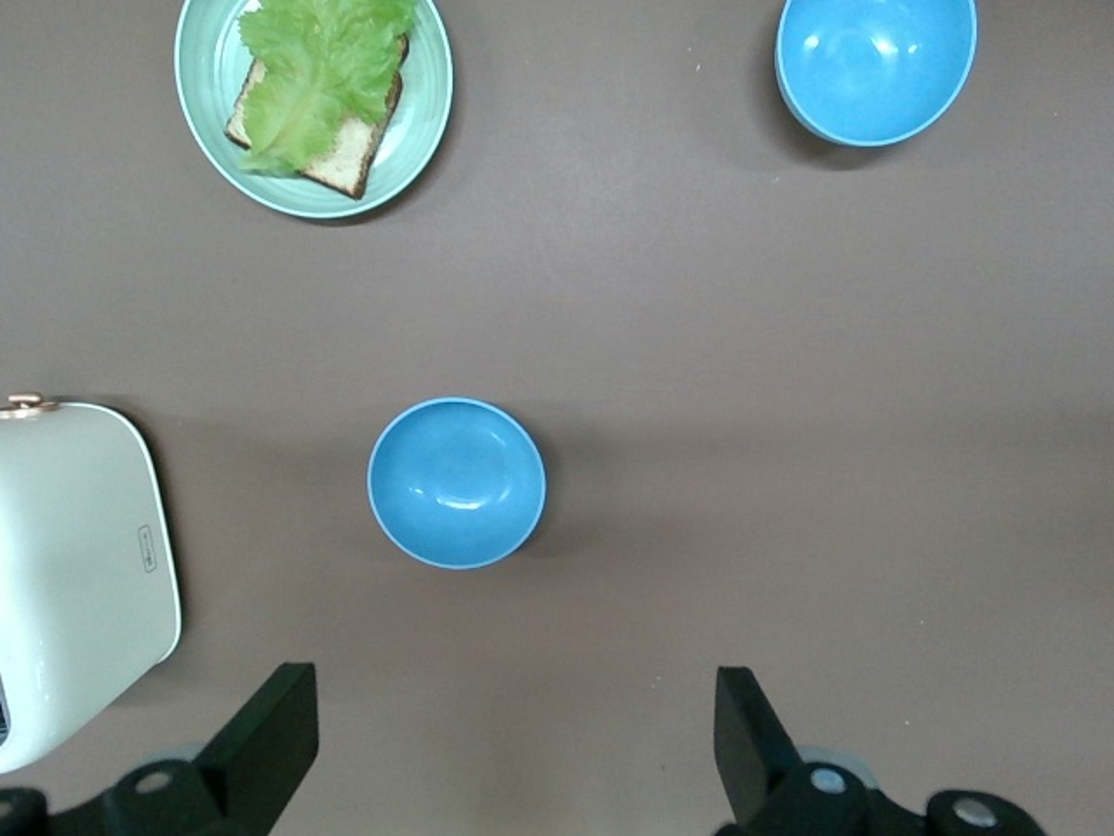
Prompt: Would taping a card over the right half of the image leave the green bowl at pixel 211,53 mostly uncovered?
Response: yes

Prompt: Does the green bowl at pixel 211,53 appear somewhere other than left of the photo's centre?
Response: no

